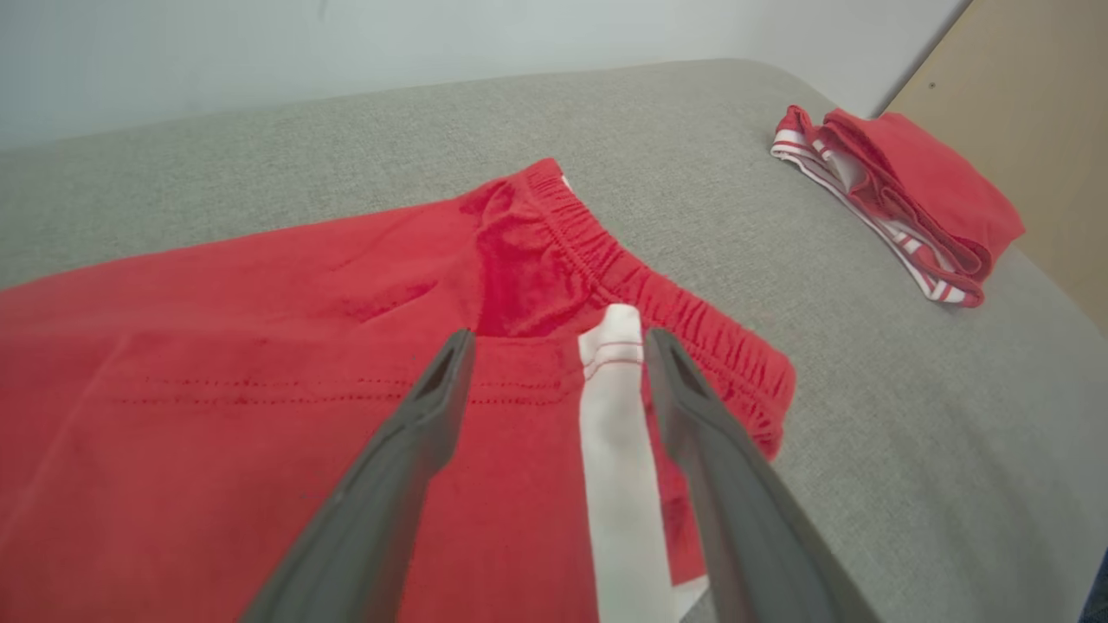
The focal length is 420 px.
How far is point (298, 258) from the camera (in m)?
0.169
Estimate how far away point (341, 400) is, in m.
0.141
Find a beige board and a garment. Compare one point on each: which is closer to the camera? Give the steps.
Beige board: pixel (1006, 92), depth ≈ 81.1 cm
Garment: pixel (910, 187), depth ≈ 27.4 cm
Depths: 27.4 < 81.1
Closer to the camera: garment
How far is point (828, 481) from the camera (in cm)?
17.4
